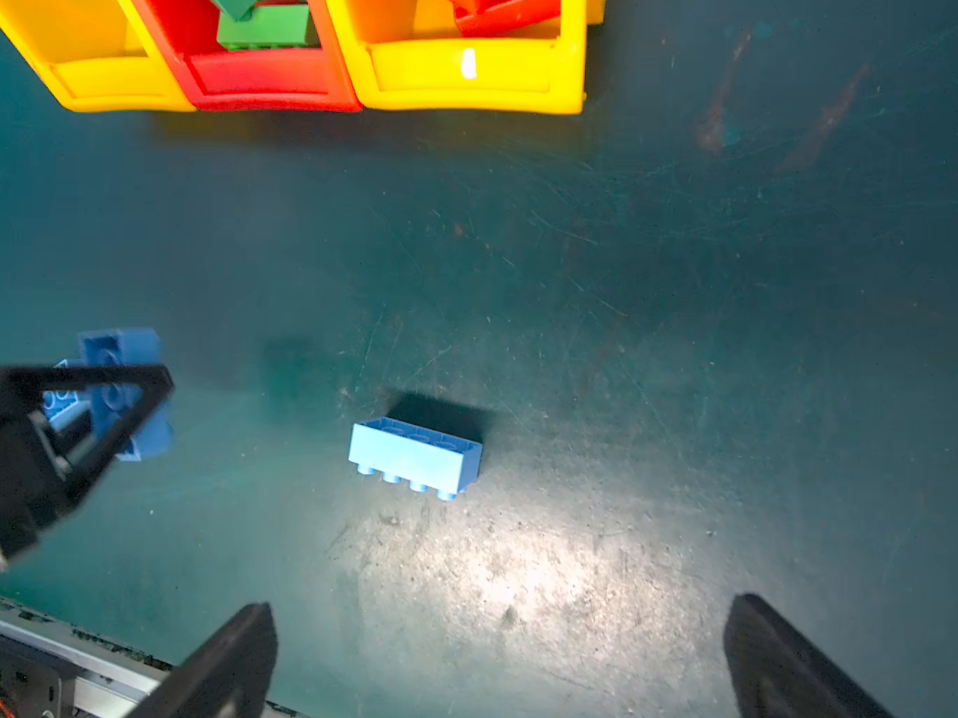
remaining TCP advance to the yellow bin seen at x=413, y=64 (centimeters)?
20.3 cm

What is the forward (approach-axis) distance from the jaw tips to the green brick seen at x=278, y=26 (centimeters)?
25.6 cm

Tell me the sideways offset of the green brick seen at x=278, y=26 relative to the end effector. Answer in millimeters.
110 mm left

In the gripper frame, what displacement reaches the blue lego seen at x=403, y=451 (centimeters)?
3.6 cm left / 5.6 cm down / 13.3 cm forward

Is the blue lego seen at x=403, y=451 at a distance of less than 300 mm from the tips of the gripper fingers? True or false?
true

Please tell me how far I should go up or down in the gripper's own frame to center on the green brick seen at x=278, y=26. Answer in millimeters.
127 mm up

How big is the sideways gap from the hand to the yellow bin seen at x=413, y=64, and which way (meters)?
0.029 m left

